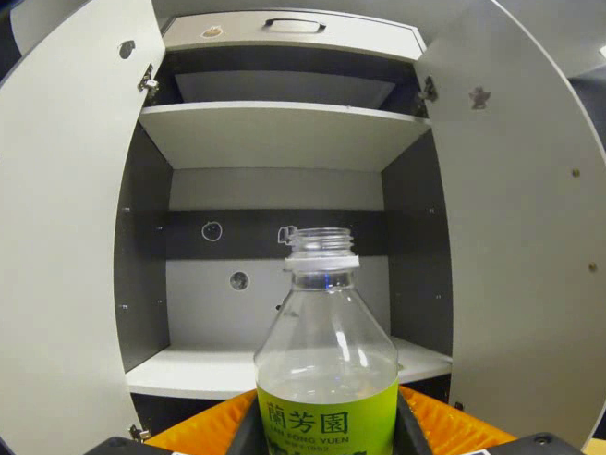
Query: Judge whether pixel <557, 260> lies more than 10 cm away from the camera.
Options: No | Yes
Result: No
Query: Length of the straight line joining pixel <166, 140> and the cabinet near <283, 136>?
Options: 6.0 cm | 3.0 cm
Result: 6.0 cm
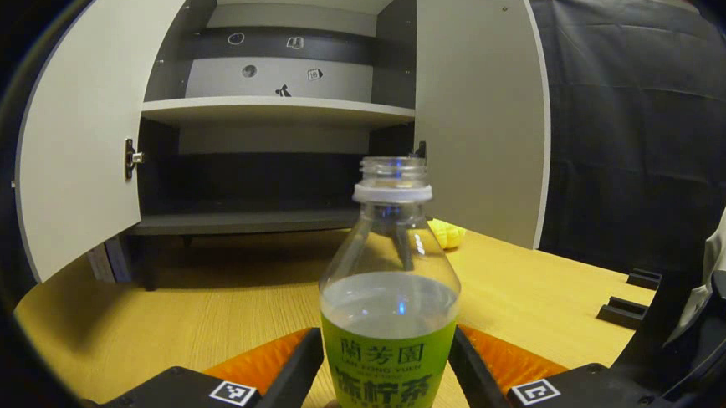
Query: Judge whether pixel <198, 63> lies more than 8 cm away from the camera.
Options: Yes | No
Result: Yes
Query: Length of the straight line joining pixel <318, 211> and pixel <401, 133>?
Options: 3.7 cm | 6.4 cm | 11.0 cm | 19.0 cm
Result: 6.4 cm
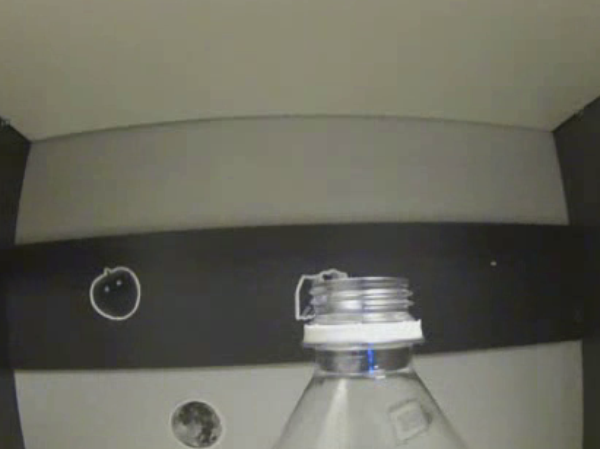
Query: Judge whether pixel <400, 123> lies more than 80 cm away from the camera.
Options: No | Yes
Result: No
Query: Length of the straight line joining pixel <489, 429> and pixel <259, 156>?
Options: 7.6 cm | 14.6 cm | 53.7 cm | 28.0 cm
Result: 28.0 cm
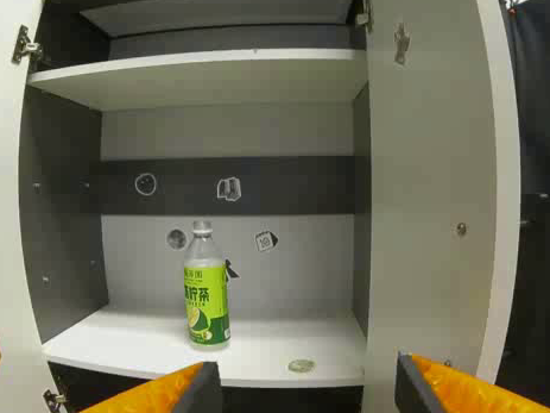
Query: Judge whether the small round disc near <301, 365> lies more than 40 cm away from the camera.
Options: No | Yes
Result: Yes
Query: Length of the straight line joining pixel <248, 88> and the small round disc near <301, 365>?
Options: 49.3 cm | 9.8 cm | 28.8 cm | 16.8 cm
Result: 49.3 cm
